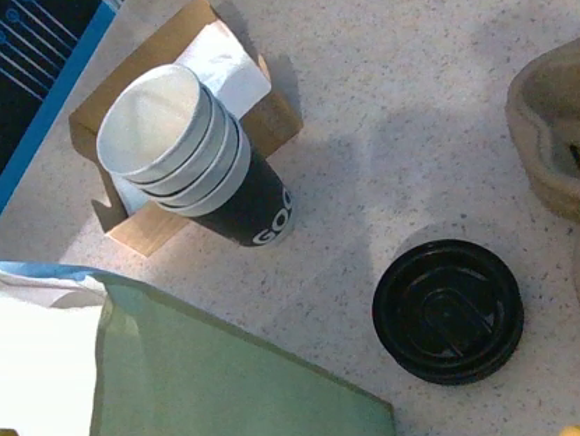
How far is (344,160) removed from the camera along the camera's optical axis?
0.483 metres

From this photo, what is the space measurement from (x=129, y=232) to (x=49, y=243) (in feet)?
0.621

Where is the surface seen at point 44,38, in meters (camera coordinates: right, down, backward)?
(-0.366, -0.266, -0.819)

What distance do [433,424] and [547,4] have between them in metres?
0.343

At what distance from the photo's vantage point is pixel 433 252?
1.177ft

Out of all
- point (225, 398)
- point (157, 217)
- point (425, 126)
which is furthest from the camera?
point (157, 217)

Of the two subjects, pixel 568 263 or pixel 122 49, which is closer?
pixel 568 263

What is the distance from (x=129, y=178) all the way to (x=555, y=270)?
28.5 centimetres

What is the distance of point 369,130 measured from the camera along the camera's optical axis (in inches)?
19.05

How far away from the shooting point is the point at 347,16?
0.566 meters

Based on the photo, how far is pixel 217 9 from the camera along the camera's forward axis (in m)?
0.692

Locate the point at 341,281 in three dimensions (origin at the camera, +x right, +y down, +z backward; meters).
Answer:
(0.040, 0.050, -0.429)

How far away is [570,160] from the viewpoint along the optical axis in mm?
332

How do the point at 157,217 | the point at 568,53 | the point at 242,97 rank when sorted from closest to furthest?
1. the point at 568,53
2. the point at 157,217
3. the point at 242,97

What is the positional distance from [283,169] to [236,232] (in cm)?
9.8

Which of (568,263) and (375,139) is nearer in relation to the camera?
(568,263)

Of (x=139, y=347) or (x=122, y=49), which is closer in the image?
(x=139, y=347)

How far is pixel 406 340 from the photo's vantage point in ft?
1.150

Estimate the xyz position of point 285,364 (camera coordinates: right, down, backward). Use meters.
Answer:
(-0.002, 0.067, -0.246)

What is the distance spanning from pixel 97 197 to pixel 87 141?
0.215 feet

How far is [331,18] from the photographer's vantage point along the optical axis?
0.577m

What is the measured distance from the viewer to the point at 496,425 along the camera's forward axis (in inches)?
12.97
